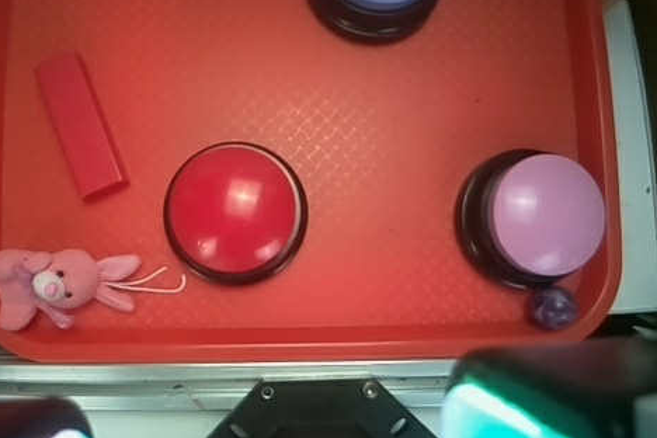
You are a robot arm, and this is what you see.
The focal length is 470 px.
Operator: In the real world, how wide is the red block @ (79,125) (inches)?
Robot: 1.2 inches.
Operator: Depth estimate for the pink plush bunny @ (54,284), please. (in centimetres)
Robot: 26.7 centimetres.
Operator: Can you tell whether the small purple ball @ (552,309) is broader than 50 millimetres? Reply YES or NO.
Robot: NO.
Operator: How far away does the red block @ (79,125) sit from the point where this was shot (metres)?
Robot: 0.283 metres.
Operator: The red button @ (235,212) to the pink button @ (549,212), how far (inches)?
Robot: 7.1 inches.
